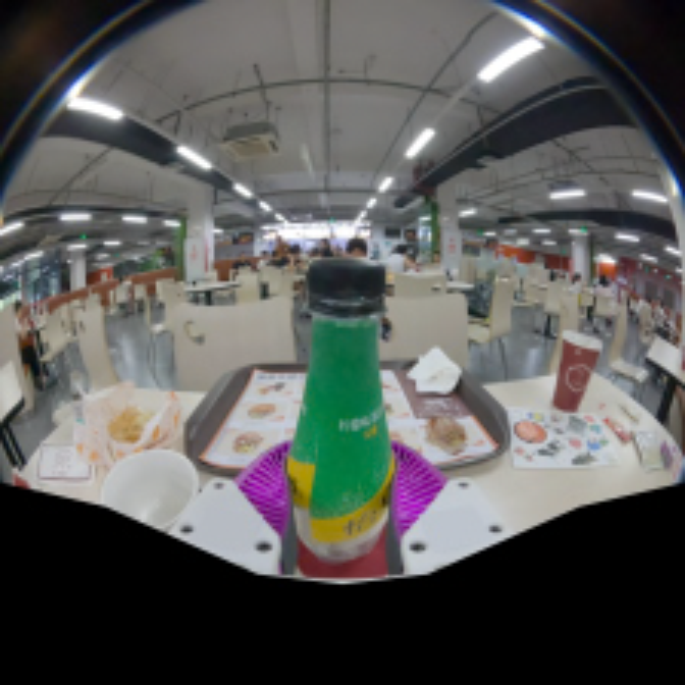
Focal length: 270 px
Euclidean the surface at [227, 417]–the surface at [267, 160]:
591.8cm
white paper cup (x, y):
[148, 484]
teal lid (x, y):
not in view
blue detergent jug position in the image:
can't see any blue detergent jug
